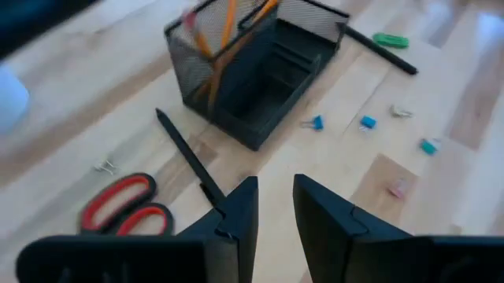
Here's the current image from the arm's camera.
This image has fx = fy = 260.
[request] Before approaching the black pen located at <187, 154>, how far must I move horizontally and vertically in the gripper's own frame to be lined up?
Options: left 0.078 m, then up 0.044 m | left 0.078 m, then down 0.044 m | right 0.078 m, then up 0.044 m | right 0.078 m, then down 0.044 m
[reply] left 0.078 m, then down 0.044 m
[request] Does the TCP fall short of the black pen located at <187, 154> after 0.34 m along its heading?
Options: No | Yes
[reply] No
